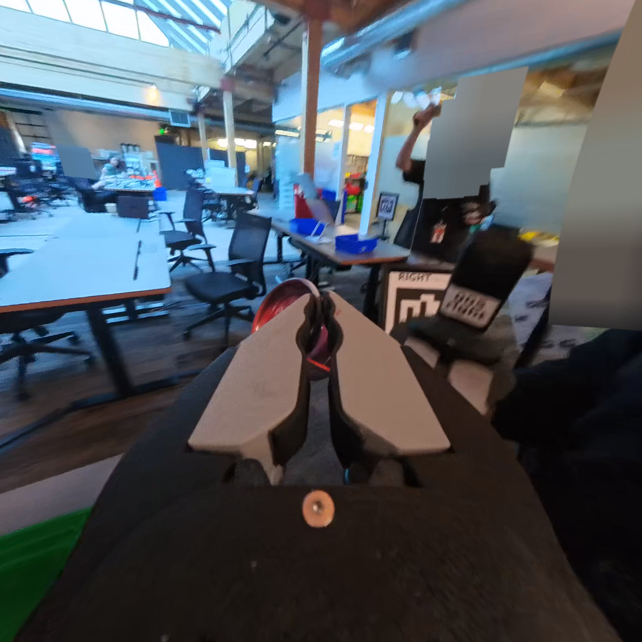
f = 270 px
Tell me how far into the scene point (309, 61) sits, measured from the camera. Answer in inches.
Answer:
134.2 inches
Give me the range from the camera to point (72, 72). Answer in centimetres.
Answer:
474.1 centimetres
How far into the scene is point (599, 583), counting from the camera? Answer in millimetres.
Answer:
231 millimetres
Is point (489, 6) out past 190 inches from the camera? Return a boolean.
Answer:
false
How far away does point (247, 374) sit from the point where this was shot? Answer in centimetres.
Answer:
8.4 centimetres
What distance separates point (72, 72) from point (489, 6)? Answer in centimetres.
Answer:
652.0 centimetres
